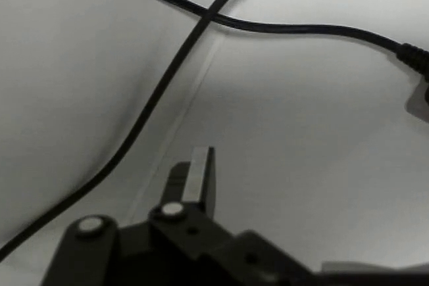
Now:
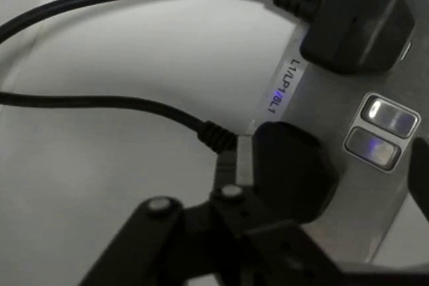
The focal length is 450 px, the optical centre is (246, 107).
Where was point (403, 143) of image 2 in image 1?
out of view
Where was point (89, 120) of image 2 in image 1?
[297, 48]
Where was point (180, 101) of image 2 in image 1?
[377, 31]
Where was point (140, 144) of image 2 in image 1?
[340, 66]
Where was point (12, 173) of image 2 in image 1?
[231, 90]
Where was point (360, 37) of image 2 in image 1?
out of view
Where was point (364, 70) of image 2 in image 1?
out of view
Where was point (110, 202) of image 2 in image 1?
[312, 112]
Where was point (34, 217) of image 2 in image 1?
[248, 124]
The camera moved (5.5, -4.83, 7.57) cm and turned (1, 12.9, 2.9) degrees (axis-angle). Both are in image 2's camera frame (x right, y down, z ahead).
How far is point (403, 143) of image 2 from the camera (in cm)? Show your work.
Match in image 1: out of view, so can't triangulate
Estimated depth ≈ 21.7 cm
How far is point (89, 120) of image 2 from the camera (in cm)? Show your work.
Match in image 1: (297, 48)
Lens distortion: small
Corrected for the turn = (297, 48) rotated by (-1, -12.9, -2.9) degrees = (192, 56)
Parallax in x = 192 - 89 = 103 px
Pixels from centre = 192 - 246 = -54 px
Depth = (focal length × move right - pixels from centre × move ahead) / parallax = (450 × 5.5 - (-54) × 7.57) / 103 = (2475 - (-408.78)) / 103 = 2883.78 / 103 = 28.0 cm
